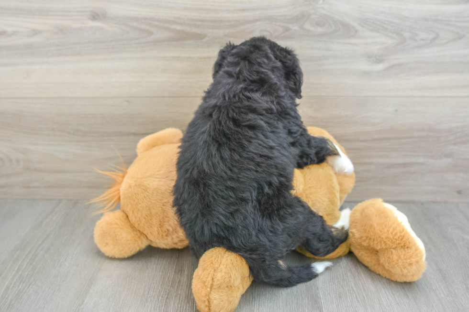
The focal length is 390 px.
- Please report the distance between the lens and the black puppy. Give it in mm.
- Its depth is about 421 mm.
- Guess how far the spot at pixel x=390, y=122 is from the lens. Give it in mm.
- Maybe 602 mm.
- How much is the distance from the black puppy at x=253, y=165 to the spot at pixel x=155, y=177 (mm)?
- Around 166 mm.
